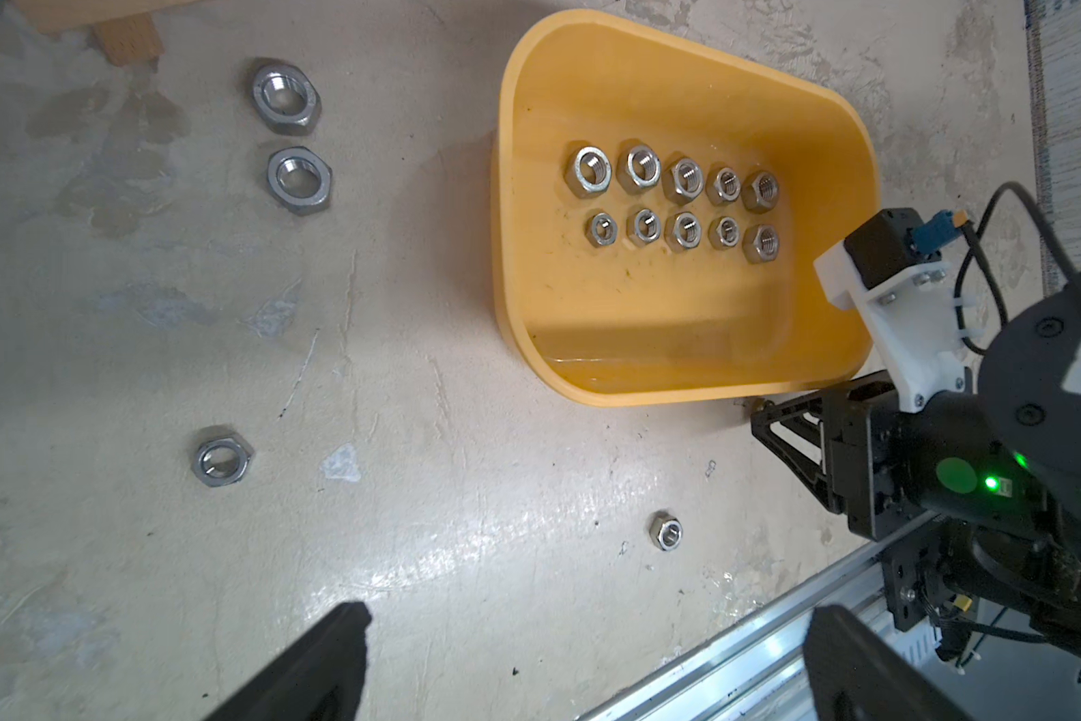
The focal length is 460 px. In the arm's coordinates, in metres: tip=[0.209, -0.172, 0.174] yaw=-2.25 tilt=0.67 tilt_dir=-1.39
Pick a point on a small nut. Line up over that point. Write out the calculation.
Small nut: pixel (763, 186)
Going straight down, the gripper lands at: (452, 478)
Error right in the image: about 0.210 m
Error up in the image: about 0.176 m
Image right, in the arm's axes = (cos(yaw), sin(yaw)) = (cos(-2.25), sin(-2.25)) = (-0.628, -0.778)
Image up, in the arm's axes = (-sin(yaw), cos(yaw)) = (0.778, -0.628)
Move = error right * image right + error up * image up = 0.210 * (-0.628, -0.778) + 0.176 * (0.778, -0.628) = (0.005, -0.274) m
Target = tip + move = (0.209, -0.172) + (0.005, -0.274) = (0.214, -0.446) m
Length of the move = sqrt(0.005^2 + (-0.274)^2) = 0.274 m
Already lined up (within 0.02 m)? 0.274 >= 0.02, so no
